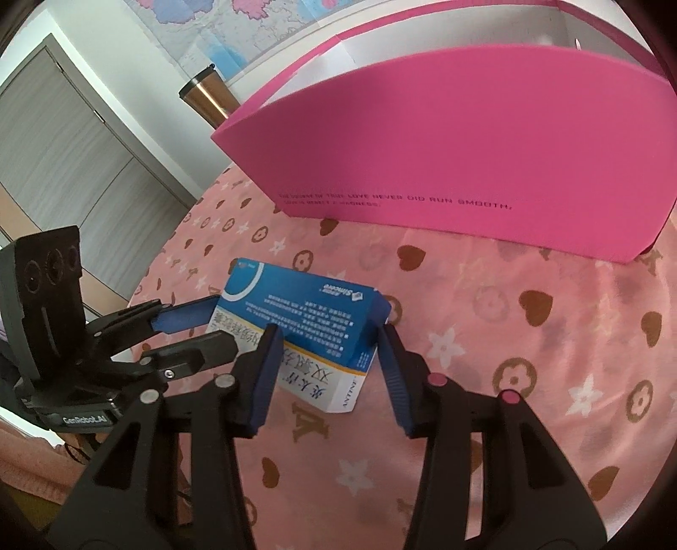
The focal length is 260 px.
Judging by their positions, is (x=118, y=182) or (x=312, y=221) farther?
(x=118, y=182)

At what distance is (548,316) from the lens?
0.286ft

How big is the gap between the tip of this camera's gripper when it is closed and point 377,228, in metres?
0.083

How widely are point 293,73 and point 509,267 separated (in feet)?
0.847

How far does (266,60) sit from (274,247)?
1.330ft

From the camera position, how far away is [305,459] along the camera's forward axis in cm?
10.6

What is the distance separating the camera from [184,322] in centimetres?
16.1

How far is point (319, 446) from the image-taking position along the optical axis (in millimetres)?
107

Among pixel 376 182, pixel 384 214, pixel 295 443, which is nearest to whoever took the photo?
pixel 295 443

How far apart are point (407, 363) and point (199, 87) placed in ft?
1.601

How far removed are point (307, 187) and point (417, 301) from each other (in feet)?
0.358

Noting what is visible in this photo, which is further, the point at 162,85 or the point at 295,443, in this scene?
the point at 162,85

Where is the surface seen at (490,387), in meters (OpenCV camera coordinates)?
(0.070, 0.053, 0.088)

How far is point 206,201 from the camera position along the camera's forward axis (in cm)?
40.8

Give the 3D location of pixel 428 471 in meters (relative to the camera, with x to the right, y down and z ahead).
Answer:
(0.023, 0.048, 0.043)

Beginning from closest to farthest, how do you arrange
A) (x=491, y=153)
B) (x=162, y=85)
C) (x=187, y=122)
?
1. (x=491, y=153)
2. (x=162, y=85)
3. (x=187, y=122)

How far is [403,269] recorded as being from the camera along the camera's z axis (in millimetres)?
146

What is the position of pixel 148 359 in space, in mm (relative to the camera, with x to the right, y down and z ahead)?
(-89, 46, 100)

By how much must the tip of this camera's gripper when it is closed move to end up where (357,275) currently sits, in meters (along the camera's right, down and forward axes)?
(0.017, -0.030, 0.031)

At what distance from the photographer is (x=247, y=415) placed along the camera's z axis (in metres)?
0.064

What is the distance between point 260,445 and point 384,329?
101 mm

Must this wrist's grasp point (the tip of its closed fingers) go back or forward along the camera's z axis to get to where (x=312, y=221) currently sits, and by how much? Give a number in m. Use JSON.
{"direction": "forward", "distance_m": 0.089}

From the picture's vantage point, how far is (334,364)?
0.352 feet

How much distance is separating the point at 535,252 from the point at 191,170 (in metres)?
1.397

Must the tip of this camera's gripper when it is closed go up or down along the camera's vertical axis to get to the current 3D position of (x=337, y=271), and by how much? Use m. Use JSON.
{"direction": "up", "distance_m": 0.032}

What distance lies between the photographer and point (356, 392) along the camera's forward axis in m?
0.114
